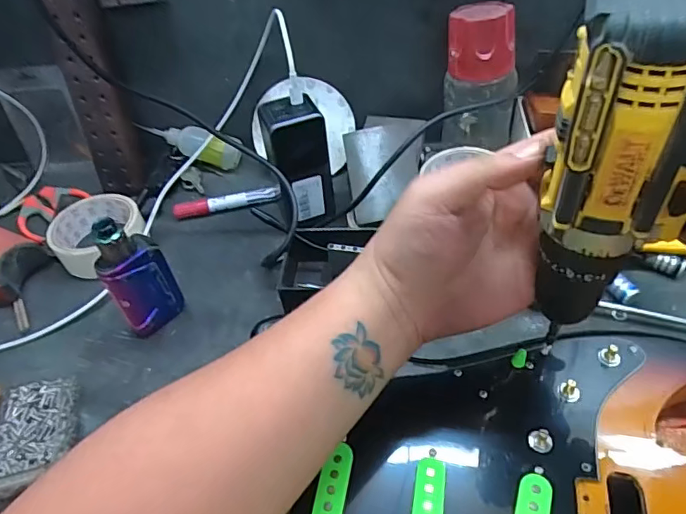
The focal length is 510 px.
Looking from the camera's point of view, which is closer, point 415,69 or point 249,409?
point 249,409

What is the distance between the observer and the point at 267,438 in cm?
26.3

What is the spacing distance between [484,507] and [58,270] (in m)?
0.471

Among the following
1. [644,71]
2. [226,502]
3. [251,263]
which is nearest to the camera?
[644,71]

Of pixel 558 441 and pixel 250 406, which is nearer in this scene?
pixel 250 406

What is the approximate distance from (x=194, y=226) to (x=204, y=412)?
350 millimetres

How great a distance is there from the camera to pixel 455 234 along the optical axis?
0.920 ft

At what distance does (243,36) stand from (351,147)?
17.7 centimetres

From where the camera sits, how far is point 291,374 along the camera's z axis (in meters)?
0.269

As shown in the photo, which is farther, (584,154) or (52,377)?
(52,377)

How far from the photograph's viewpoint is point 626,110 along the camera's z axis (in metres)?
0.202

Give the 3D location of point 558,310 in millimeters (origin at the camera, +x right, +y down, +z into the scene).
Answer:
(133, 33, 319)

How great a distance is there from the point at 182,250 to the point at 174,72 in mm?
208

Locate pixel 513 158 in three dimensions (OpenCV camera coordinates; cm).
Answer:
(8.6, -5.0, 26.0)

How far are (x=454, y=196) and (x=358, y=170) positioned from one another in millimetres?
272

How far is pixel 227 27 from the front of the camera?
0.561 metres

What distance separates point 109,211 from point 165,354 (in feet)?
0.688

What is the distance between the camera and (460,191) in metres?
0.267

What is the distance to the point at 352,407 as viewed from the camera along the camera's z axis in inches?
11.53

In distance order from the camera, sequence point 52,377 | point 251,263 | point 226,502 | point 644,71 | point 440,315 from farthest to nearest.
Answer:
point 251,263, point 52,377, point 440,315, point 226,502, point 644,71

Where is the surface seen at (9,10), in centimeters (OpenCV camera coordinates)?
(-37.4, -27.6, 57.7)

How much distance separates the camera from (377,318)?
29.1 cm

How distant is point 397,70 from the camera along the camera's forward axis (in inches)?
22.62
